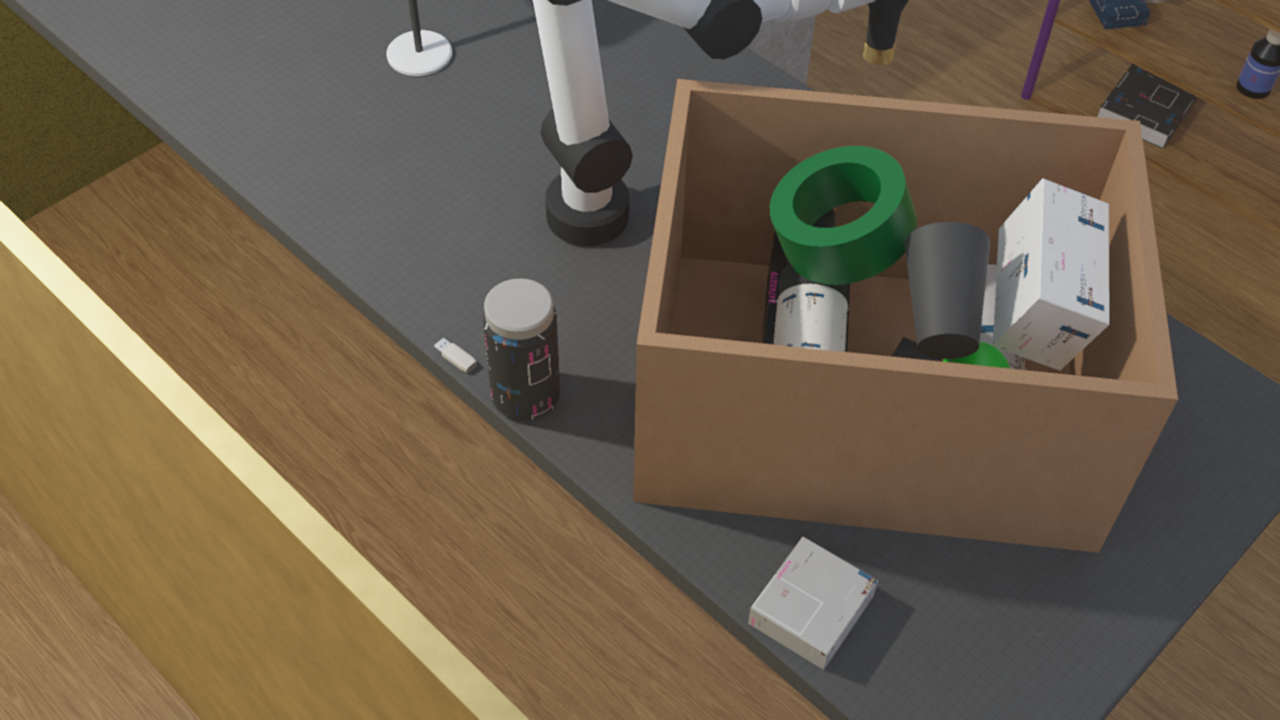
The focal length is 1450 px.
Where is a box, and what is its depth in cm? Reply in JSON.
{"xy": [812, 602], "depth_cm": 117.5}
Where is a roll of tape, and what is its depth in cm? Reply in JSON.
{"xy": [854, 240], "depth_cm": 117.7}
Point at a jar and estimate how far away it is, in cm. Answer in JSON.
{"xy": [522, 349], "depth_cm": 122.8}
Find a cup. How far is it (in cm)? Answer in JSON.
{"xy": [948, 287], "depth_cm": 115.0}
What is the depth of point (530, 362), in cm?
124.4
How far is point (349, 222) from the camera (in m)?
1.46
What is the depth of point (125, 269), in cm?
251.2
